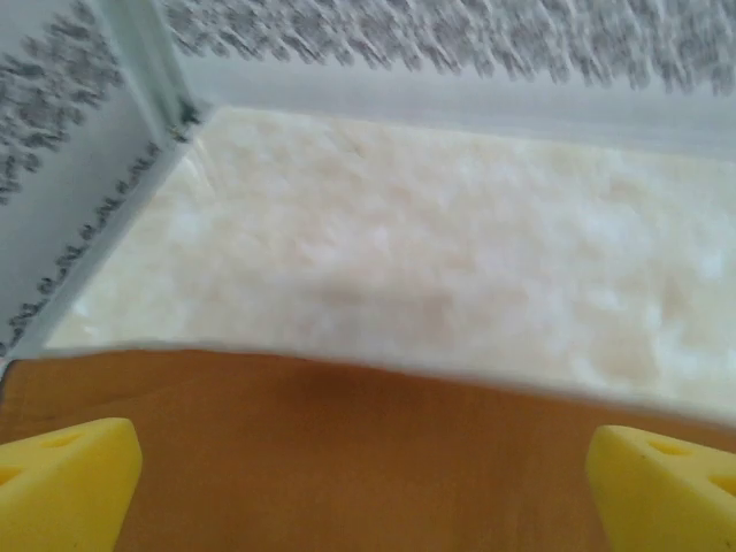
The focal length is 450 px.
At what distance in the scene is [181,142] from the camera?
43.7 cm

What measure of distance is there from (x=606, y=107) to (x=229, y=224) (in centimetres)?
32.0

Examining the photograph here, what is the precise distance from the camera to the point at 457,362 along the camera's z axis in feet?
0.869

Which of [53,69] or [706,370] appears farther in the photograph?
[53,69]

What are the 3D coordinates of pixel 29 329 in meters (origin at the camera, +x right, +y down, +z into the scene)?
(-0.254, 0.038, 0.343)

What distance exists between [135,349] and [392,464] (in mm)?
162

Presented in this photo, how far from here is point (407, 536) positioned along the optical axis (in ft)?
0.667

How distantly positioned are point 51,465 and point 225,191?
0.314 m

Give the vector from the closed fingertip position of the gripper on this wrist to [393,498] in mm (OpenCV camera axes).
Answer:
(15, 69, 119)

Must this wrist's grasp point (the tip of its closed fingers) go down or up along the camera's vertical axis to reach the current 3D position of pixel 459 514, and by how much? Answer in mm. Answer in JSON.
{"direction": "down", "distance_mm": 75}

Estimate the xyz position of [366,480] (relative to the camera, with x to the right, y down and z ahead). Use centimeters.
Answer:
(0.3, 9.7, 21.8)

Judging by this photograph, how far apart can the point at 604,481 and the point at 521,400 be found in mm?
155

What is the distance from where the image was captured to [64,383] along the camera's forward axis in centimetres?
25.0

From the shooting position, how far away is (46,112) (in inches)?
13.46

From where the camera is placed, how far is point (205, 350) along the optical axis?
0.278 metres

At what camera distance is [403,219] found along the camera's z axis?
334 mm

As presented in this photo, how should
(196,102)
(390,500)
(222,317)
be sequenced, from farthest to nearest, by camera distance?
(196,102) → (222,317) → (390,500)

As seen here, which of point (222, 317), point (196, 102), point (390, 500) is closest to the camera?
point (390, 500)

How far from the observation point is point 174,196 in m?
0.363

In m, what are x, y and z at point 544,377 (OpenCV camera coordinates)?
(0.105, 0.056, 0.257)

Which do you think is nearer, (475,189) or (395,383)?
(395,383)

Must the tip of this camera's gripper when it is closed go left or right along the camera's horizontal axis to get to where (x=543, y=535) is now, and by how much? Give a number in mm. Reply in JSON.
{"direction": "right", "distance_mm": 82}

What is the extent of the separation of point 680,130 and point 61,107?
1.638 ft

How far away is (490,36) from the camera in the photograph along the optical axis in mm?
351

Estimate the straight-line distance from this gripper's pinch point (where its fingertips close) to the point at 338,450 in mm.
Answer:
143

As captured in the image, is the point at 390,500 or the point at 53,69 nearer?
the point at 390,500

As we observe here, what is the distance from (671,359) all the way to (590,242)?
3.64 inches
